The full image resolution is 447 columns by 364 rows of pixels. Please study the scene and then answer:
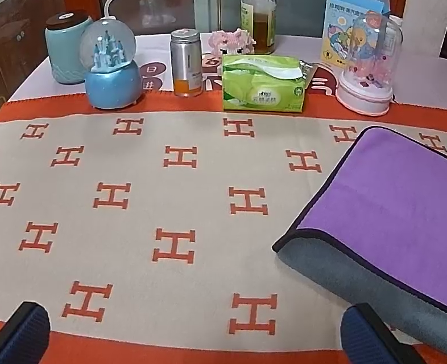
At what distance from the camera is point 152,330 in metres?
0.318

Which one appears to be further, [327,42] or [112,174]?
[327,42]

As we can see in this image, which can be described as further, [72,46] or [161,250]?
[72,46]

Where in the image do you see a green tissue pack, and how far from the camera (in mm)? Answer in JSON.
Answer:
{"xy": [265, 91], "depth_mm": 542}

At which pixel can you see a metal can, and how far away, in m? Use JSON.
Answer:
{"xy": [187, 63], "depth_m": 0.570}

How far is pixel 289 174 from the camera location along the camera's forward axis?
0.476 m

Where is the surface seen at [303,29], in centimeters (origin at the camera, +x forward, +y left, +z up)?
(88.2, -22.3, 41.6)

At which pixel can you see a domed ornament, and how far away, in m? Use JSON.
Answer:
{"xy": [367, 66], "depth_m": 0.544}

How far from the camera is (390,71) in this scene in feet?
1.770

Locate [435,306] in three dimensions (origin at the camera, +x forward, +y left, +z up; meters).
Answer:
(0.323, -0.241, -0.133)

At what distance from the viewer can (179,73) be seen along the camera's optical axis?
22.97 inches

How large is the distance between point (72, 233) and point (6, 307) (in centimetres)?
12.3

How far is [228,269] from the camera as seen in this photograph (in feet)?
1.217

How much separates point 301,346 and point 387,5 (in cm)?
64.1

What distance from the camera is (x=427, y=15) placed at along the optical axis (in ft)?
2.528

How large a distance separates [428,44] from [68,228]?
1.010 m

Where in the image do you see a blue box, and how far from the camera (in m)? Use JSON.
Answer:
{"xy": [350, 9], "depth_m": 0.622}

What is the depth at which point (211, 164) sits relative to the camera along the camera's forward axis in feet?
1.595

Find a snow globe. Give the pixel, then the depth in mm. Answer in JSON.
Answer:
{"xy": [112, 68], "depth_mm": 540}

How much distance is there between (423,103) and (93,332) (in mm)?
714

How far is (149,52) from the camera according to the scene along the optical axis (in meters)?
0.745

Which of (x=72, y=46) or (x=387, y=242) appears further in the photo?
(x=72, y=46)

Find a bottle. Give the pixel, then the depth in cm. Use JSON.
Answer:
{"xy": [259, 12], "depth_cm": 66.5}
